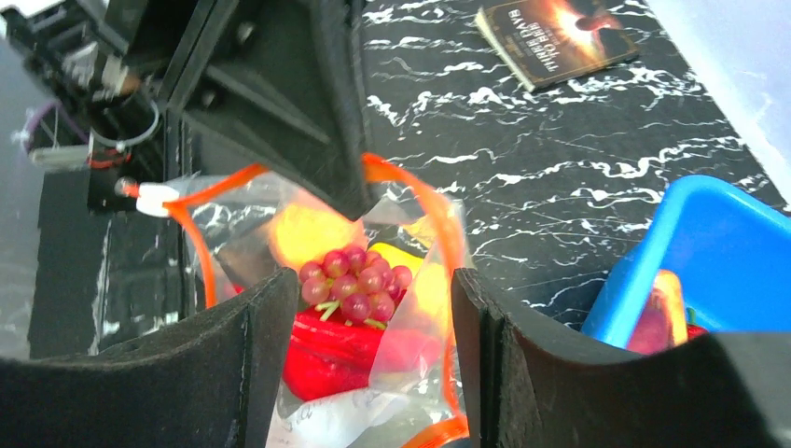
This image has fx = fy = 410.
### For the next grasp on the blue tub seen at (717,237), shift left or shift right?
right

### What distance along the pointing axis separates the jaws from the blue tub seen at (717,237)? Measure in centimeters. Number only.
13.3

